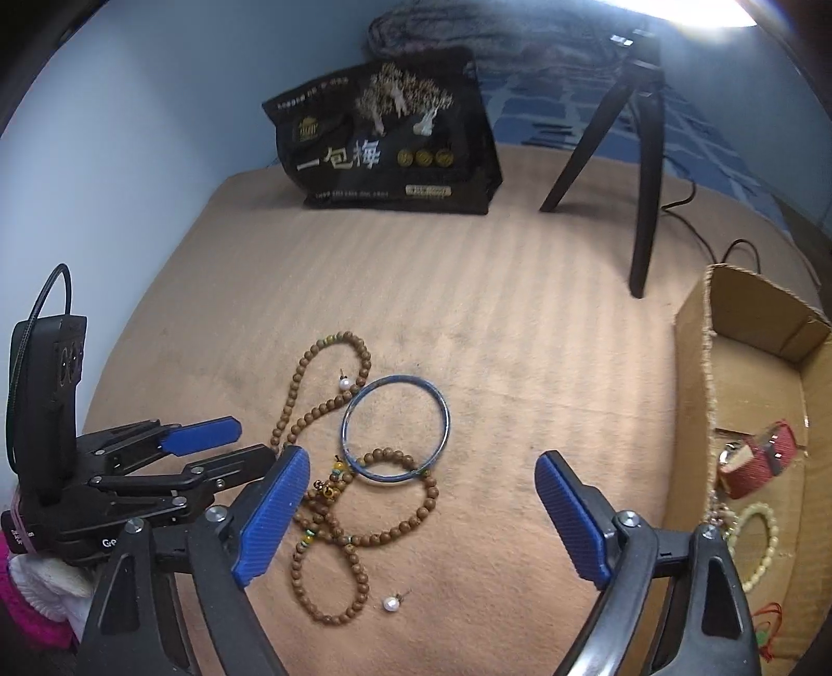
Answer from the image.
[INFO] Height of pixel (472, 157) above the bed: 6cm
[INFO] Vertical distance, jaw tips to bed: 6cm
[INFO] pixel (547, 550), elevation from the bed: 0cm
